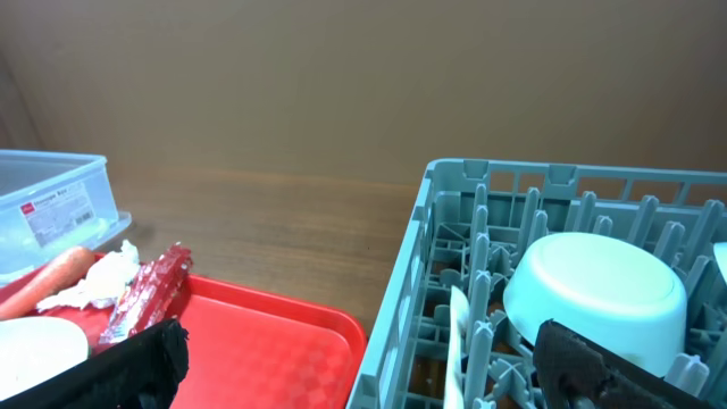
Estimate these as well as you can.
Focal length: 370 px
Prompt: Give the depth of the surface at (x=393, y=84) relative to the camera. Roughly is fine.
Response: approx. 57 centimeters

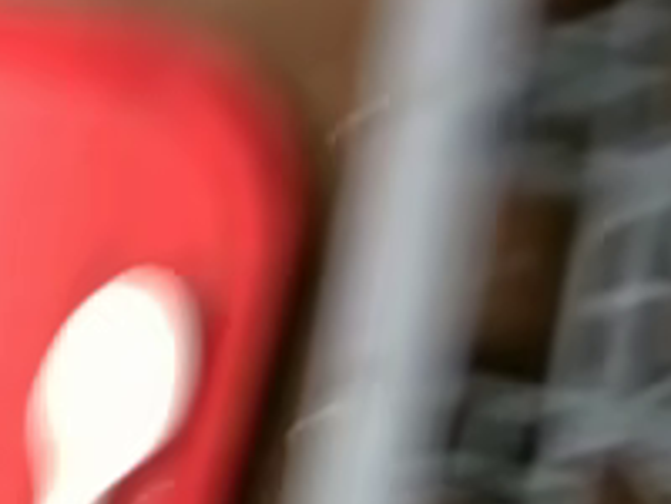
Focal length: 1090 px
Prompt: Give the depth of the surface at (x=481, y=388) relative to the camera. Roughly is fine.
Response: approx. 27 centimeters

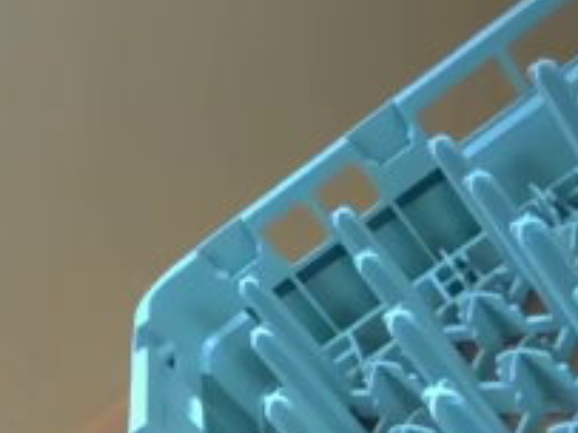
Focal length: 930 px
Prompt: Give the depth of the surface at (x=548, y=189) relative to the camera. Roughly is fine.
Response: approx. 44 centimeters

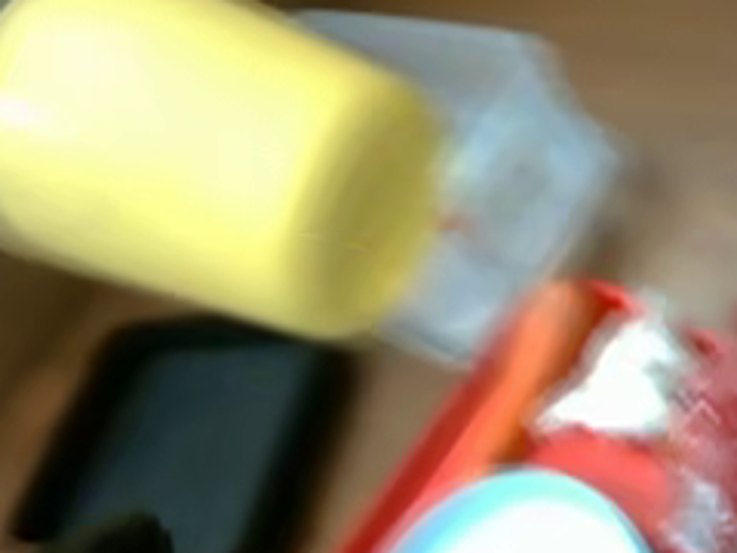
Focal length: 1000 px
Prompt: Give the depth of the surface at (x=262, y=523) relative to the camera. Roughly is fine.
Response: approx. 65 centimeters

